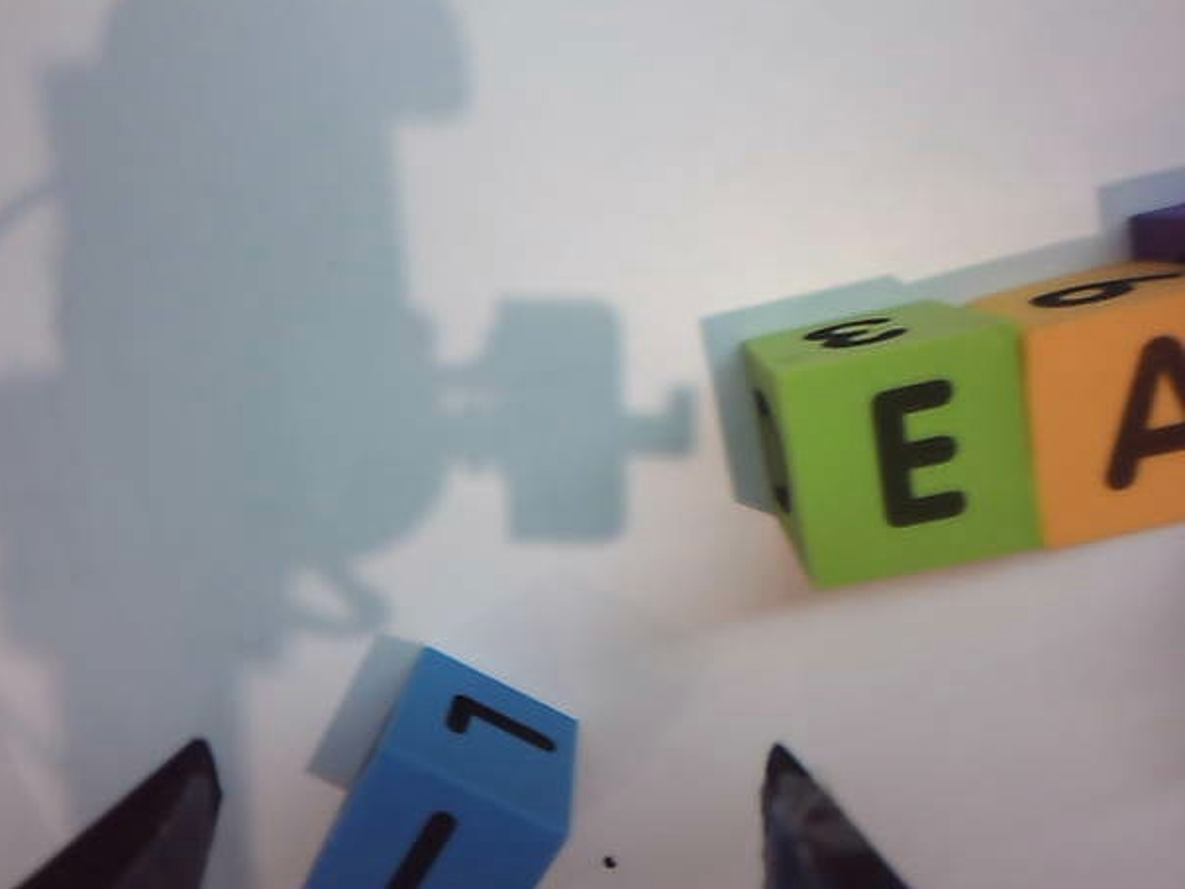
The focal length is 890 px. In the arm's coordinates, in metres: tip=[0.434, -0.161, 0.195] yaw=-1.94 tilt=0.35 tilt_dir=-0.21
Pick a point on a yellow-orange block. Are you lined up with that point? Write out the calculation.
Yellow-orange block: pixel (1103, 328)
Where the gripper would land: (573, 475)
Error right in the picture: about 0.106 m
Error up in the picture: about 0.045 m
Picture right, in the arm's axes = (cos(yaw), sin(yaw)) = (cos(-1.94), sin(-1.94)) = (-0.361, -0.933)
Picture up, in the arm's axes = (-sin(yaw), cos(yaw)) = (0.933, -0.361)
Move = error right * picture right + error up * picture up = 0.106 * (-0.361, -0.933) + 0.045 * (0.933, -0.361) = (0.004, -0.115) m
Goal = tip + move = (0.434, -0.161) + (0.004, -0.115) = (0.438, -0.276) m
Length of the move = sqrt(0.004^2 + (-0.115)^2) = 0.115 m
Lined up (within 0.02 m)? 0.115 >= 0.02, so no
